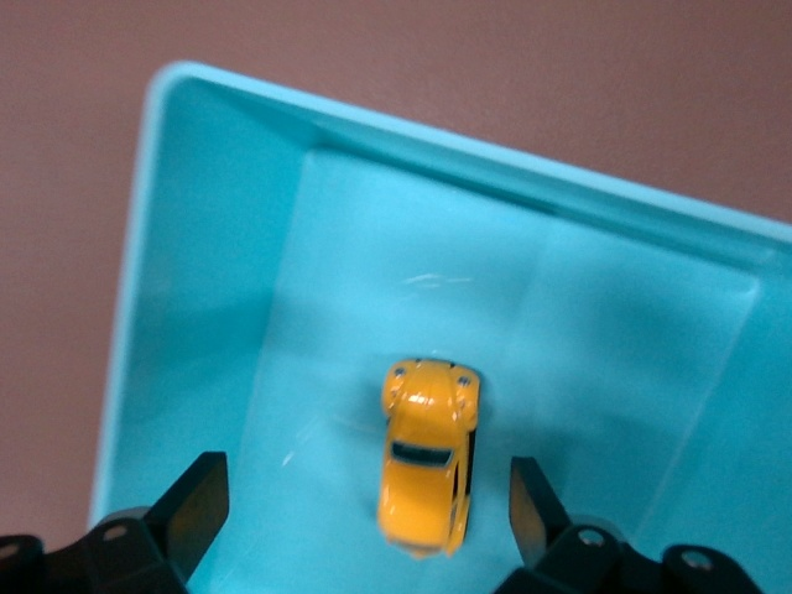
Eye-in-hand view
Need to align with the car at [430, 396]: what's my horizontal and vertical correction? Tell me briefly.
That's 1.0 inches right and 0.5 inches up.

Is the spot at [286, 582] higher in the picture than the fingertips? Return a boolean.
False.

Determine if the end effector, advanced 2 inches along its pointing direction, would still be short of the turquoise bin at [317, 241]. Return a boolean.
true

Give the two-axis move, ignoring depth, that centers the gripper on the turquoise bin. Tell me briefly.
Slide 1.3 inches left and 3.4 inches up.

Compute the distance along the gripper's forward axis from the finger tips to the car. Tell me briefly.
Something like 2.6 inches.

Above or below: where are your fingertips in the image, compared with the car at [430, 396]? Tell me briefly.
In the image, the fingertips are below the car at [430, 396].

